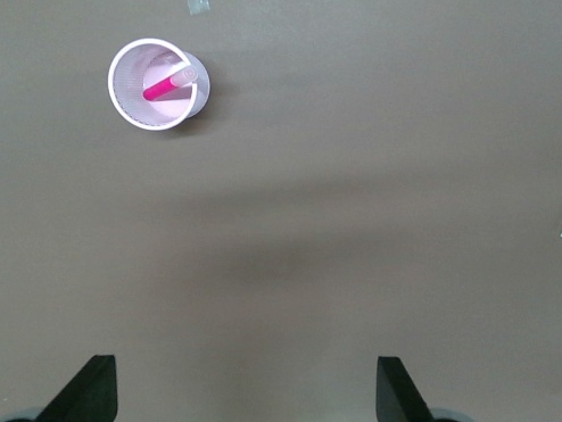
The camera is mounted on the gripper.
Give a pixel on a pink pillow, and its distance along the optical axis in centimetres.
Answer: I can't answer that: there isn't a pink pillow in the photo.
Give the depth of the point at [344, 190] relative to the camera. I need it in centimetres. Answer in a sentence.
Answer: That's 56cm.
